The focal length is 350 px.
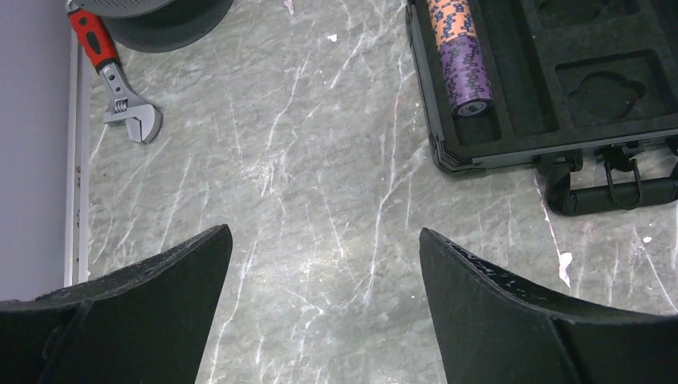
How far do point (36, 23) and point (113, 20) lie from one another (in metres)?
0.10

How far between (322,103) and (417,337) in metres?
0.27

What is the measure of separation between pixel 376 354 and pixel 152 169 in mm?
328

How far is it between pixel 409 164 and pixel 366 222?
0.08 metres

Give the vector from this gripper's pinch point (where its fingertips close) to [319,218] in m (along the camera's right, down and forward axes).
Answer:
(-0.014, 0.008, 0.225)

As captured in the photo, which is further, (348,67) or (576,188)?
(348,67)

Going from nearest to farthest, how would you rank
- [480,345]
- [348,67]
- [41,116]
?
[480,345] < [348,67] < [41,116]

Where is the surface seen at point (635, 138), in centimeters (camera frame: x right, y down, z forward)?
(26.4, -5.0, 30.3)

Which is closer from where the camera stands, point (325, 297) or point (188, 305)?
point (188, 305)

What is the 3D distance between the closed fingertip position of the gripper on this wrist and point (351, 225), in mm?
221

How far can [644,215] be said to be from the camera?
33.8cm

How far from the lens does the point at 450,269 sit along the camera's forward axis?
0.355ft

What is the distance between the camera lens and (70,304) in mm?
64

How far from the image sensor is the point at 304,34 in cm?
43.0

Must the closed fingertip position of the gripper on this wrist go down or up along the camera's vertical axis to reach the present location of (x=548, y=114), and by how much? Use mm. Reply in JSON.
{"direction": "up", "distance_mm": 93}

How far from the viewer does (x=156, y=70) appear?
0.44 metres

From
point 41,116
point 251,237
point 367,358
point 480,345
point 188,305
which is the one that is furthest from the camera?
point 41,116

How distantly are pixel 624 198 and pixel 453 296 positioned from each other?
32.2 cm

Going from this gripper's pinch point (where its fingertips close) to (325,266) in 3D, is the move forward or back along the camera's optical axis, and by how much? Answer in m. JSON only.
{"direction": "forward", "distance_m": 0.213}

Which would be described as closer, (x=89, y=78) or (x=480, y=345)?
(x=480, y=345)

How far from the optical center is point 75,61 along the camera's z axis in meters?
0.48

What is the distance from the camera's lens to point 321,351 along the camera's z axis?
1.127 ft

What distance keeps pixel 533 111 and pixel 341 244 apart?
234 mm

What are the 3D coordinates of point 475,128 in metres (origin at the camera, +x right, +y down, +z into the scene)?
(0.137, -0.066, 0.344)

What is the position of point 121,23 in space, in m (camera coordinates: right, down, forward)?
(-0.291, -0.229, 0.458)

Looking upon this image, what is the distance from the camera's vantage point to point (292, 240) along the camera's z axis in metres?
0.37

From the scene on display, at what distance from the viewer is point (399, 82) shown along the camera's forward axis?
0.40 m
